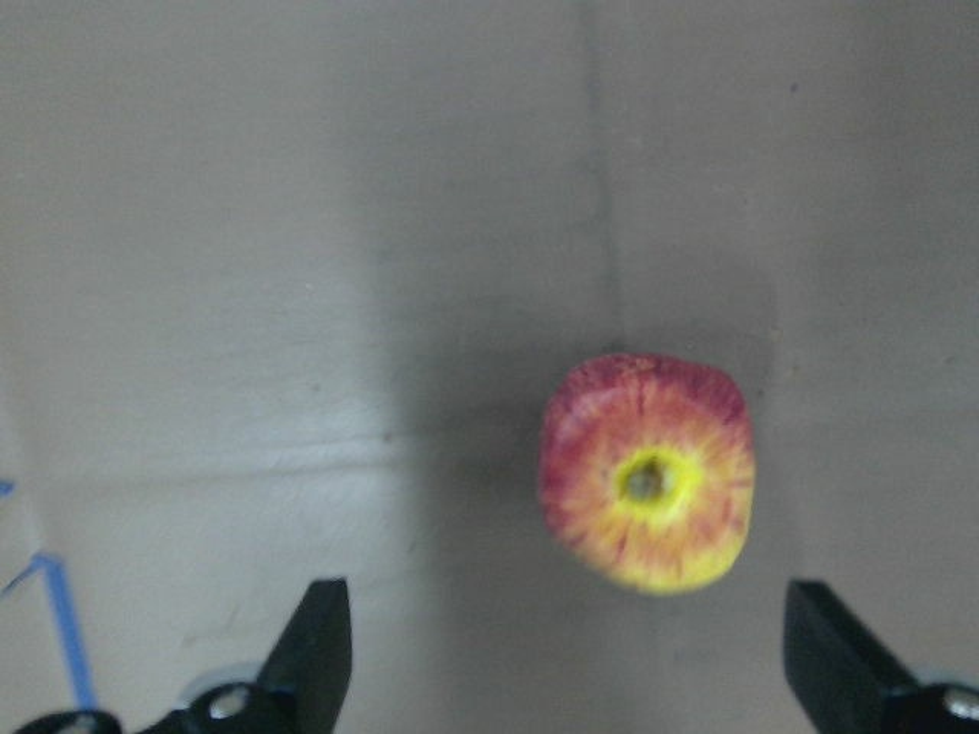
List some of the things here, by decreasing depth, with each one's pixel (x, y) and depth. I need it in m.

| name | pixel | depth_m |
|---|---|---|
| blue tape | [60, 600] | 0.253 |
| red and yellow apple | [647, 470] | 0.158 |

